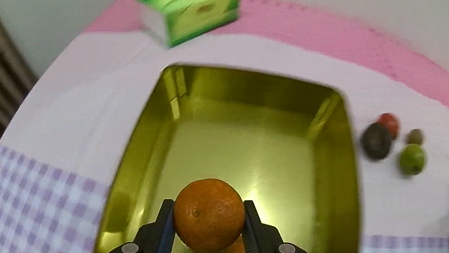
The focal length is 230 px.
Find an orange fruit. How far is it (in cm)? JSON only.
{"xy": [209, 210], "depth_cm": 10.3}
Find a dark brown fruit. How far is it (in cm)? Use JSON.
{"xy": [375, 140], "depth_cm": 18.5}
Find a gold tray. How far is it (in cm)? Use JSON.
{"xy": [276, 137], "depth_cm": 21.1}
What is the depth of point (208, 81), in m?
0.213
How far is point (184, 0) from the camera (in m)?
0.252
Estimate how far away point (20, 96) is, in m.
0.754
